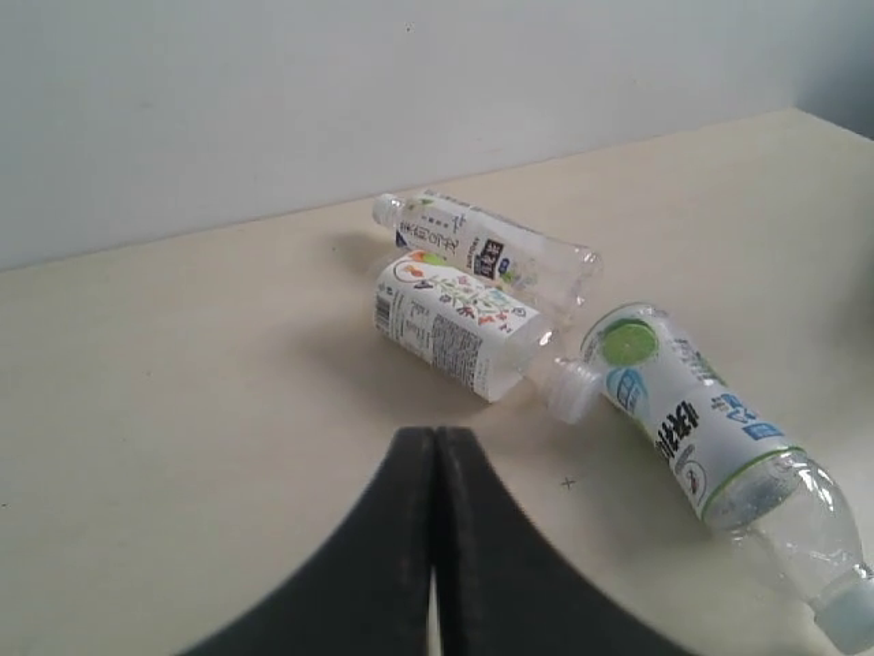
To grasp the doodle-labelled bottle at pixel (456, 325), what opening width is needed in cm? Close to 6.8 cm.
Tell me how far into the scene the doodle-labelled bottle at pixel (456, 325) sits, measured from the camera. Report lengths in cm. 45.0 cm.
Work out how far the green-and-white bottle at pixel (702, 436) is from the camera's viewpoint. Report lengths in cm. Maybe 38.1 cm.
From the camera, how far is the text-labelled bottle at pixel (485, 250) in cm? Close to 53.5 cm.
